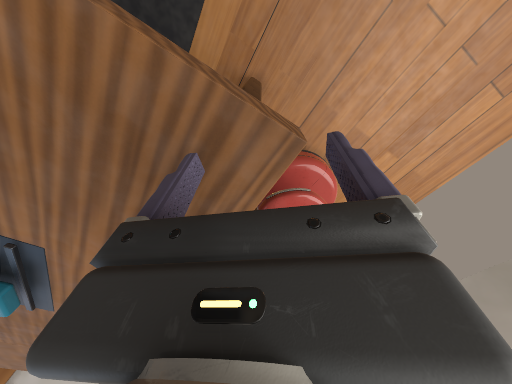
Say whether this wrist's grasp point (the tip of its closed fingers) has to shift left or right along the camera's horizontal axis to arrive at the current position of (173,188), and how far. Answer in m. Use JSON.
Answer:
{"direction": "left", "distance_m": 0.057}

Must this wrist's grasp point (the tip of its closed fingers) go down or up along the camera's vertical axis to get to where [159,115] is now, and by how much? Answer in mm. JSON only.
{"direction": "up", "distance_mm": 36}

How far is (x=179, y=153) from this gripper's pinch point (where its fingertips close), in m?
0.087

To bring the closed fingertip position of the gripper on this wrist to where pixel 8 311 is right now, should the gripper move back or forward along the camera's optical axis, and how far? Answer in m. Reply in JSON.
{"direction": "forward", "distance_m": 0.167}

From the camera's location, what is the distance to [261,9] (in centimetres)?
68.9

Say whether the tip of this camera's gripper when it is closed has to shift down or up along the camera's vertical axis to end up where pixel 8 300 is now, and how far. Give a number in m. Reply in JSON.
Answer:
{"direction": "down", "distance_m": 0.215}

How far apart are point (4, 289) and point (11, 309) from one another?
2.76 inches

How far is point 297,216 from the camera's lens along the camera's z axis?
0.206 ft

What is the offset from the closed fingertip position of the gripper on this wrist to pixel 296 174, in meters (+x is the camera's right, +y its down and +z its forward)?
(0.202, -0.057, 0.760)

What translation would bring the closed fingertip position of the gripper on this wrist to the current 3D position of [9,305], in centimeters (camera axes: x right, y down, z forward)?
(-43.1, 22.9, 16.2)

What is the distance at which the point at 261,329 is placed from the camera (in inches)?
1.57

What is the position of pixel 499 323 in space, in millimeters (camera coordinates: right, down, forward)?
(1936, 1046, 1427)

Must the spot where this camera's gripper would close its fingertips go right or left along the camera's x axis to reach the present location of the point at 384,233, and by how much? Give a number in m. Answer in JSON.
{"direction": "right", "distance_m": 0.034}

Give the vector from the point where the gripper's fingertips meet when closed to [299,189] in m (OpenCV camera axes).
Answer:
(0.165, 0.022, 0.546)

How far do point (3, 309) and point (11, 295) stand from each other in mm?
28

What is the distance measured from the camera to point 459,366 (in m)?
0.031

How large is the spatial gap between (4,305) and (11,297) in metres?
0.012

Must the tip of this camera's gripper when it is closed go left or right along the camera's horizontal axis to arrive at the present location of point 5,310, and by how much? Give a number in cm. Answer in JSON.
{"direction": "left", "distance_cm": 43.5}

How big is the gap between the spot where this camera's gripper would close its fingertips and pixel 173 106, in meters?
0.086

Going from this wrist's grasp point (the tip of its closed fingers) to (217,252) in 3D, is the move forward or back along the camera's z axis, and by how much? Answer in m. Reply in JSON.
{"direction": "back", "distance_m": 0.092}
